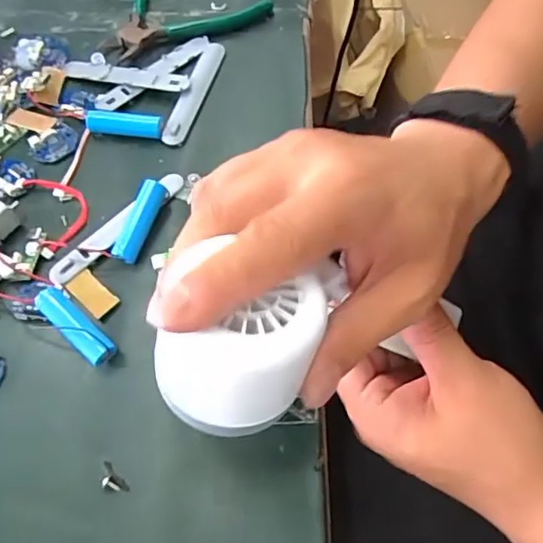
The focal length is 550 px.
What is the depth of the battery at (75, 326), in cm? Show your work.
Endpoints: (40, 290), (109, 360)
Real span ≈ 5.2 cm
Apparent span = √((109 - 40)² + (360 - 290)²) = 98 px
Distance = focal length × real span / apparent span = 550 × 5.2 / 98 = 29.2 cm
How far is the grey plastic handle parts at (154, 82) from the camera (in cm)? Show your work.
Endpoints: (63, 71), (219, 70)
Real span ≈ 10.9 cm
Apparent span = √((219 - 63)² + (71 - 70)²) = 156 px
Distance = focal length × real span / apparent span = 550 × 10.9 / 156 = 38.4 cm
